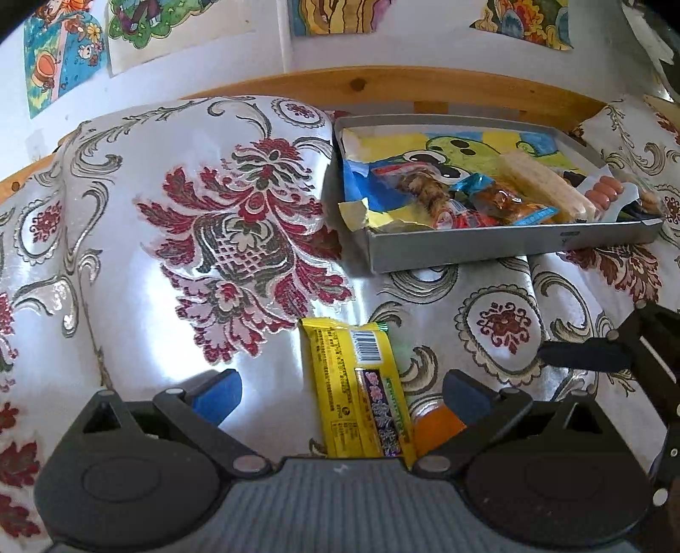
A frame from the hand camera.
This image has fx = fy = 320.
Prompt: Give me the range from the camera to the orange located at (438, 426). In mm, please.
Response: 145 mm

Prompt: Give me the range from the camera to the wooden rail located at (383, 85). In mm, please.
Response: 359 mm

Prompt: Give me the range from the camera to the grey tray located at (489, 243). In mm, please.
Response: 208 mm

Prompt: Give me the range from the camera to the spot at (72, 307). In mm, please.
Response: 146 mm

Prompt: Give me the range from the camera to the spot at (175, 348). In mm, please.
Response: 138 mm

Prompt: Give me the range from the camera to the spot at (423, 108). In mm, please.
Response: 382 mm

